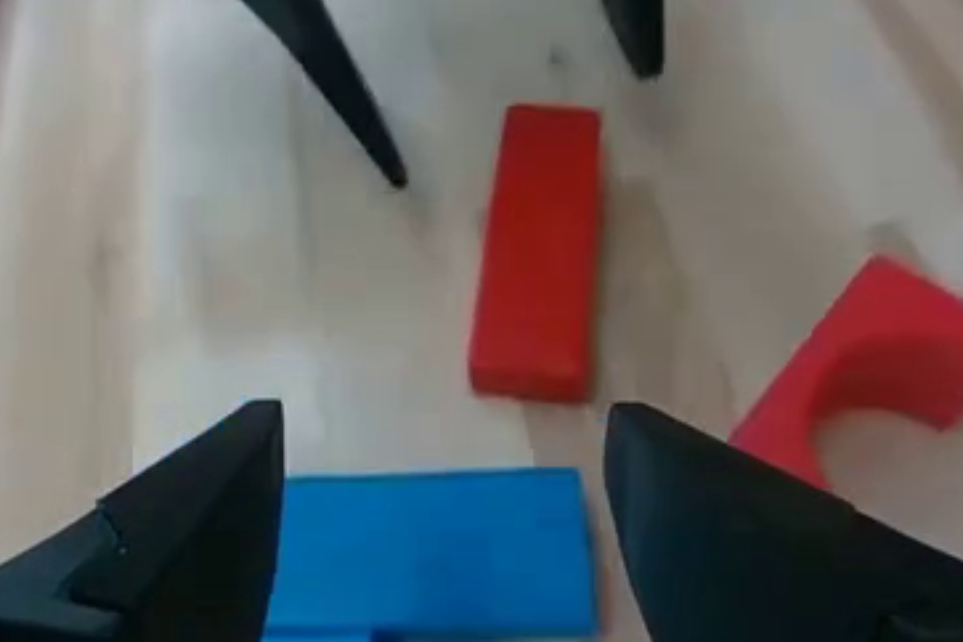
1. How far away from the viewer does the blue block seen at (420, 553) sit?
Estimated at 15.9 cm.
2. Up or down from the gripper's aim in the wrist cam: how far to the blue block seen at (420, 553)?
Target offset 4.4 cm down.
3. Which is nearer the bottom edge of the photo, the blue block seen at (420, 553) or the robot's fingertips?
The blue block seen at (420, 553) is nearer the bottom of the photo than the robot's fingertips.
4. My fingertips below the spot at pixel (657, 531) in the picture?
No.
